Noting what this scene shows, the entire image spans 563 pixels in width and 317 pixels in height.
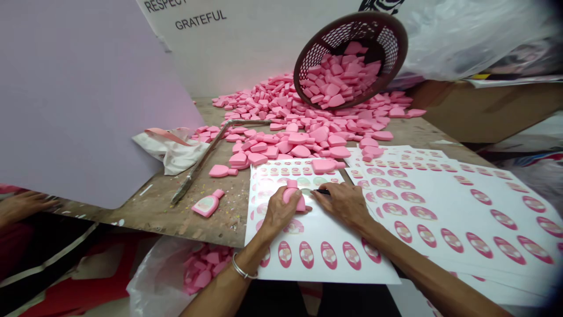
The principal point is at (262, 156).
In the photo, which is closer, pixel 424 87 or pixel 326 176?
pixel 326 176

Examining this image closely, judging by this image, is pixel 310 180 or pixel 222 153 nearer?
pixel 310 180

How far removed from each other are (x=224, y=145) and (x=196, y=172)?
21.3cm

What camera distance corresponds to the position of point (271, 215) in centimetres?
26.3

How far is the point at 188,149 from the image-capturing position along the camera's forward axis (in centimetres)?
54.6

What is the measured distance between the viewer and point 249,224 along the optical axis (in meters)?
0.313

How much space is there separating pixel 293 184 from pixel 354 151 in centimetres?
33.3

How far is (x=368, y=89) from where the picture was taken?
2.023 ft

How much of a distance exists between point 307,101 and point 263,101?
0.899 feet

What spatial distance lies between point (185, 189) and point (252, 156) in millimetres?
249

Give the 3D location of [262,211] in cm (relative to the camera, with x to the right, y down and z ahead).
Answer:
(0.1, 17.5, 33.1)

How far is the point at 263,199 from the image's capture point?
1.166ft

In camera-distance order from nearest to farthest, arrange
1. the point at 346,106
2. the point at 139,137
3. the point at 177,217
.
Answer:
the point at 177,217 → the point at 139,137 → the point at 346,106

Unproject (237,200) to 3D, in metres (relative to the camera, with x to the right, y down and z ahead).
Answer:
(-0.069, 0.160, 0.387)

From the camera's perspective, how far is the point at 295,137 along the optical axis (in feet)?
1.582

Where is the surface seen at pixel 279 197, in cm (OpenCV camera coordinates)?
(3.8, 11.5, 29.6)

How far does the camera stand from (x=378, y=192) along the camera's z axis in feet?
1.169

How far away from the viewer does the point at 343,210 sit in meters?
0.274

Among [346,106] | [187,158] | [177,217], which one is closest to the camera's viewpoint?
[177,217]

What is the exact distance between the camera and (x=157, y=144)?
42.9 centimetres

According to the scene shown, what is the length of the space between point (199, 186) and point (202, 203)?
9.9 cm

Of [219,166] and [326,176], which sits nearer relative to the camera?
[326,176]

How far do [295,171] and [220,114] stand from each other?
73.4 centimetres
